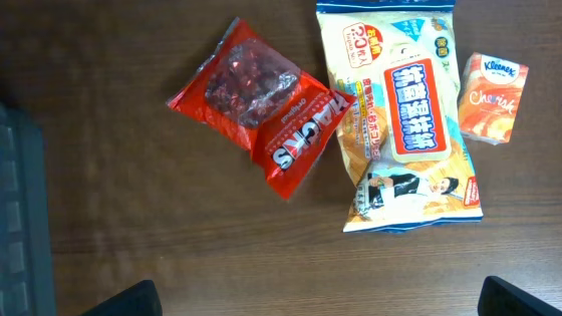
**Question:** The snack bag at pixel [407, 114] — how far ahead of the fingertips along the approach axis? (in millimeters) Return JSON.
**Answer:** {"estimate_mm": 217}

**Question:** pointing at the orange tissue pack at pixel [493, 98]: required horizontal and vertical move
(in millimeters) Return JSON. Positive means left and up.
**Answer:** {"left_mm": -159, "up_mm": 9}

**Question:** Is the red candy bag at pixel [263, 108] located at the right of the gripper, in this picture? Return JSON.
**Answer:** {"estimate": false}

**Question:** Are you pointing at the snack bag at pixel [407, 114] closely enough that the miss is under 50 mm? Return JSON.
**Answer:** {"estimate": false}

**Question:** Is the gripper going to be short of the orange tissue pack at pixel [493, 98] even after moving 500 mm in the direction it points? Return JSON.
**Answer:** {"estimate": false}

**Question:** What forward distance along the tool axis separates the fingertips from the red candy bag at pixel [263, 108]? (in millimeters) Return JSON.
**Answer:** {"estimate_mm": 231}

